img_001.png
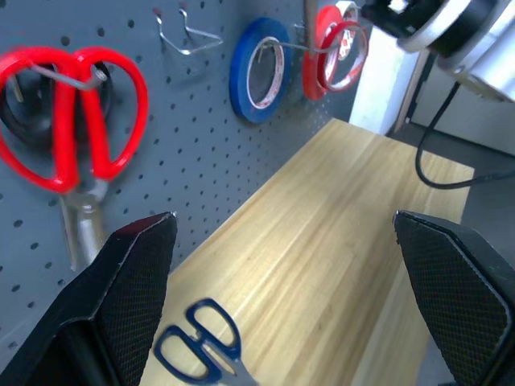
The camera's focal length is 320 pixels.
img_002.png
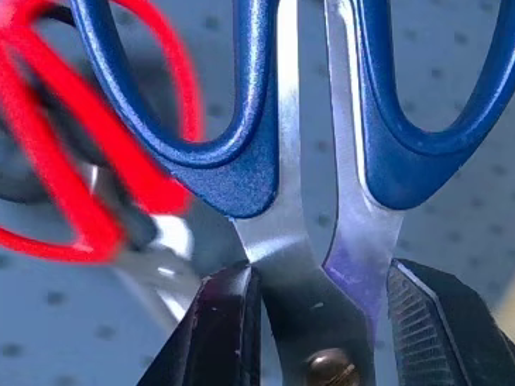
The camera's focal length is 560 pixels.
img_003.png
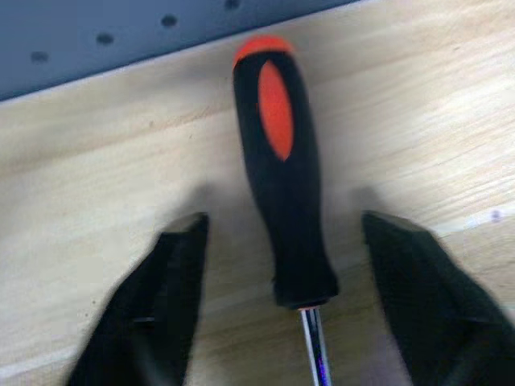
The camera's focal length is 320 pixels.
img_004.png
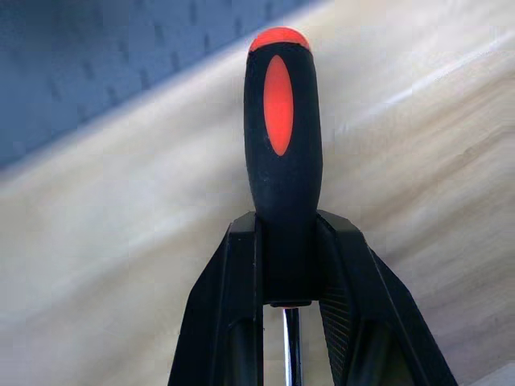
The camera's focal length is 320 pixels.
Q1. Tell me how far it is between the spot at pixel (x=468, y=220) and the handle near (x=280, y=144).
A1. 11.3 cm

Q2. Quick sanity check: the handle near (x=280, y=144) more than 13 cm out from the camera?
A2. no

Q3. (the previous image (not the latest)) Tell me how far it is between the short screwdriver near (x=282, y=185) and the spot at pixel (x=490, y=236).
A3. 7.5 cm

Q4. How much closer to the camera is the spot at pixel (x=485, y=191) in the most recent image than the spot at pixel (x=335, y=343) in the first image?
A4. 18.3 cm

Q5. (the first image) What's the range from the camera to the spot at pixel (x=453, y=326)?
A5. 7.2 cm

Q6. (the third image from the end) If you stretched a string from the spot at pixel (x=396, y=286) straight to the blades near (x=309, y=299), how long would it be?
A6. 1.6 cm

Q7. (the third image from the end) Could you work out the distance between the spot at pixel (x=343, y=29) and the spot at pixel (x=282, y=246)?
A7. 3.7 cm

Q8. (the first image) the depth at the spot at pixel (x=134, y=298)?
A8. 7.0 cm

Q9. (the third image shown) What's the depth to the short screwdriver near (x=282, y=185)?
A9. 9.9 cm

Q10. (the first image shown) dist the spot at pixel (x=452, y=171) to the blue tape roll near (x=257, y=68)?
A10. 41.1 cm

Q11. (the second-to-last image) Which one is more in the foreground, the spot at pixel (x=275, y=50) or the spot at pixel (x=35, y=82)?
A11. the spot at pixel (x=275, y=50)

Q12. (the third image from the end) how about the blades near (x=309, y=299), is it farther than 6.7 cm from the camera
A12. yes

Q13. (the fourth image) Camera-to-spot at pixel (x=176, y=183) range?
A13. 17.5 cm

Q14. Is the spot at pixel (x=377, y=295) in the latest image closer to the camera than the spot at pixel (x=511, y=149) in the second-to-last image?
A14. yes

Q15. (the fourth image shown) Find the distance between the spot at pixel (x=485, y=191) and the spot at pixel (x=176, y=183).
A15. 15.6 cm

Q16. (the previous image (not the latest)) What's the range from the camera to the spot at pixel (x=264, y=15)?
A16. 13.0 cm

